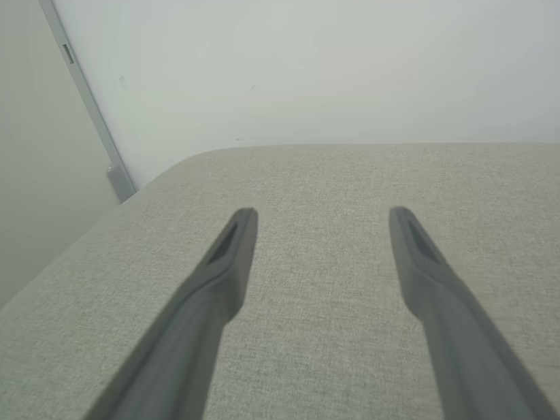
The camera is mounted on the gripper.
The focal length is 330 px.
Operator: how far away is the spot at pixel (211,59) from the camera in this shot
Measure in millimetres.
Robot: 685 mm
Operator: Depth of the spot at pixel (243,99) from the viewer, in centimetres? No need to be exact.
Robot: 71 cm
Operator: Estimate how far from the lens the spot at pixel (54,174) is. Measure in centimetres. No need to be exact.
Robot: 79 cm
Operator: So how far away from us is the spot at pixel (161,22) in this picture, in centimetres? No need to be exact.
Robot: 68 cm
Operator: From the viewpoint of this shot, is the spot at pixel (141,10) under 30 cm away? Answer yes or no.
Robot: no
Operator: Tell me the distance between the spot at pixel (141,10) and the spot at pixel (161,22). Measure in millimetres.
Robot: 44 mm
